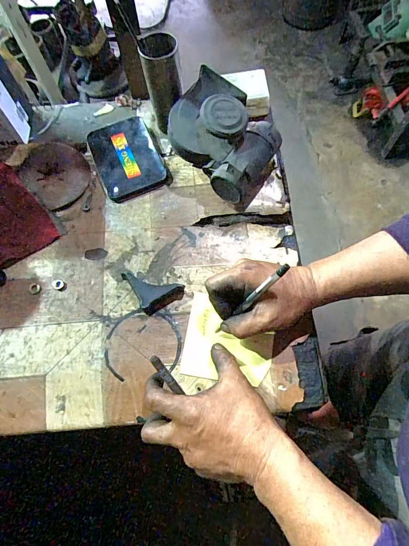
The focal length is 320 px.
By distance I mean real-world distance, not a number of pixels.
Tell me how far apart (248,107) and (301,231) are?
0.95m

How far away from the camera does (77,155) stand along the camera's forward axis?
1.636ft

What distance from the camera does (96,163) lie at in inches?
19.35

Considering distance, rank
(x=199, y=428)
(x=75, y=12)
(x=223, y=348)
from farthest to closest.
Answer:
1. (x=75, y=12)
2. (x=223, y=348)
3. (x=199, y=428)

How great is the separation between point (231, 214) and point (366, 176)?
1306mm

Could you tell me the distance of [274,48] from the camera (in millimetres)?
1799

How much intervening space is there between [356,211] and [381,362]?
1.05 metres

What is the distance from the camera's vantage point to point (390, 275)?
338 mm

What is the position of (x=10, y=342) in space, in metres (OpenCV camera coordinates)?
(-0.239, 0.086, 0.400)

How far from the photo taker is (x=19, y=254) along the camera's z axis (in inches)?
17.45

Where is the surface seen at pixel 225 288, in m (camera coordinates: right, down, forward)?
(0.023, 0.017, 0.351)

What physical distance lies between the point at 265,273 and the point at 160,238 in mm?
173

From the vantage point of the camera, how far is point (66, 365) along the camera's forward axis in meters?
0.39

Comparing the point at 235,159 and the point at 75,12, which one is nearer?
the point at 235,159

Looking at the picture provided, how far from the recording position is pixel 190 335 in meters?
0.40

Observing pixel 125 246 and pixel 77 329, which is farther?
pixel 125 246

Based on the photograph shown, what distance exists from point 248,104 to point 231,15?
78.37 inches

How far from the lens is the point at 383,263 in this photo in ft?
1.11

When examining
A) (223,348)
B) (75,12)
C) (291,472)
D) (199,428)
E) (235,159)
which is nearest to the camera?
(291,472)

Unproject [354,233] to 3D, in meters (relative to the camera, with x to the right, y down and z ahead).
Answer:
(0.636, -0.165, 1.374)

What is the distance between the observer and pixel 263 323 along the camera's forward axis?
34.4 cm

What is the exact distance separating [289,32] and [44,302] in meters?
2.08

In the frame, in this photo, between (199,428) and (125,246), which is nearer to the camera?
(199,428)
